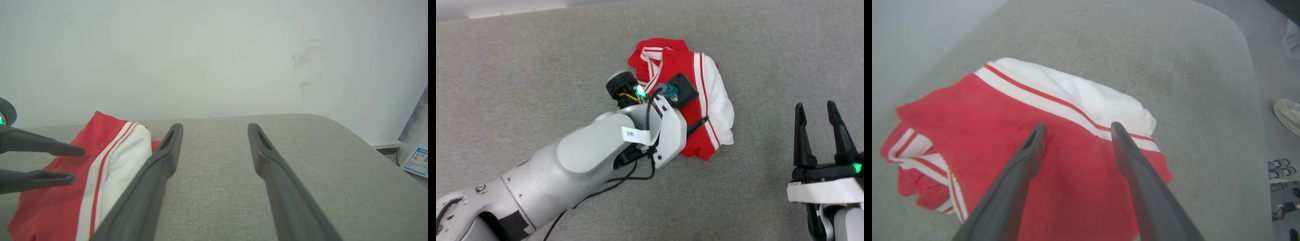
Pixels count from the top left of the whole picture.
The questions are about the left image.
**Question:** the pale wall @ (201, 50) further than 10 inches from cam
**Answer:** Yes.

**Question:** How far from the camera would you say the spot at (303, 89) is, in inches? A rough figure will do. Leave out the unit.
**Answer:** 24

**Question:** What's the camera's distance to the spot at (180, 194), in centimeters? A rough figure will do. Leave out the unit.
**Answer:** 22

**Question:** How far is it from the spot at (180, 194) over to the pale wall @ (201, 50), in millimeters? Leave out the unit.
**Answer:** 451

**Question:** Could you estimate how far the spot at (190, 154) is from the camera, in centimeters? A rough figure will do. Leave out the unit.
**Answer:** 29

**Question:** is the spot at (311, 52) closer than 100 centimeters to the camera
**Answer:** Yes.

